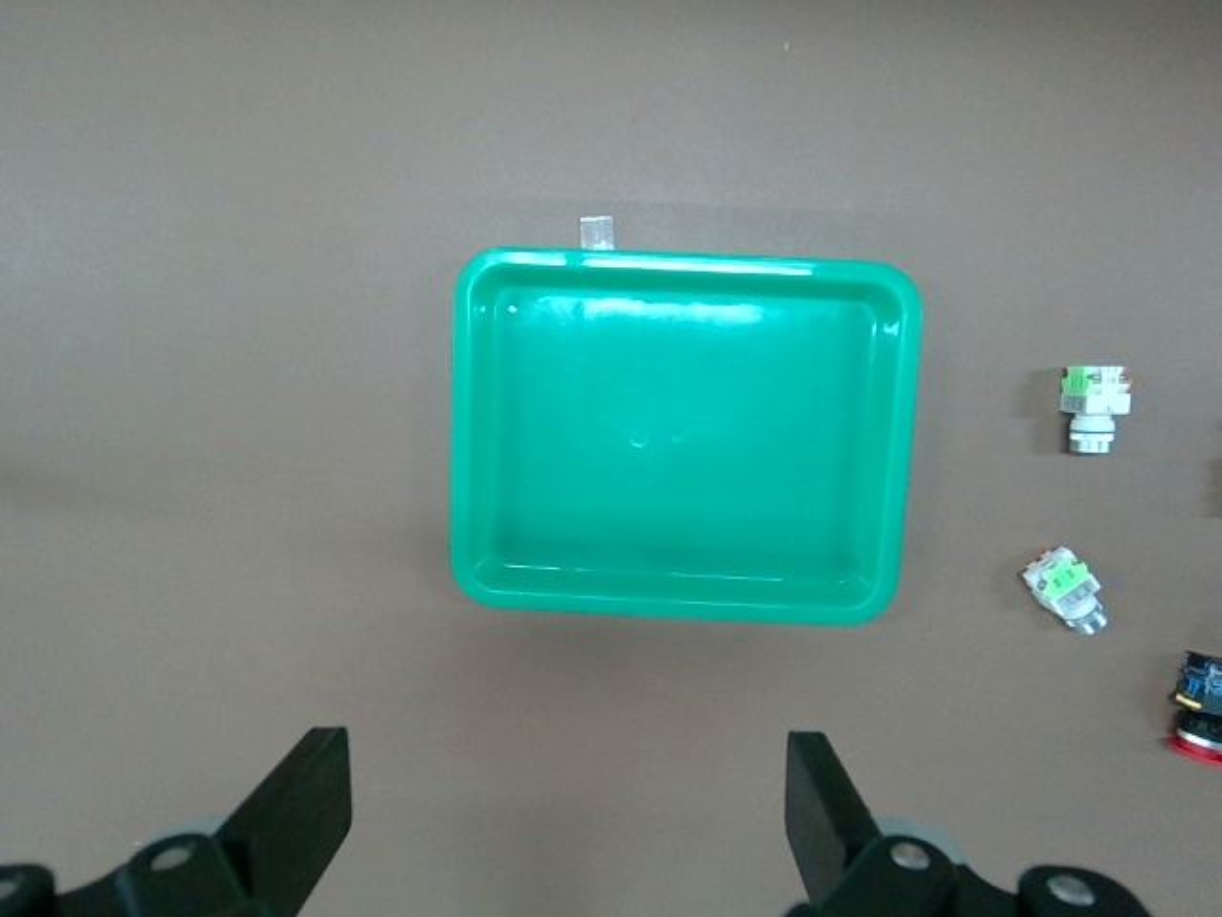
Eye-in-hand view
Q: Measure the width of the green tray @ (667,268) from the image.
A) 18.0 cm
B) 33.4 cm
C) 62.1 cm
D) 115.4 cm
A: B
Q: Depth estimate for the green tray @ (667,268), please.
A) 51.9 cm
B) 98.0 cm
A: A
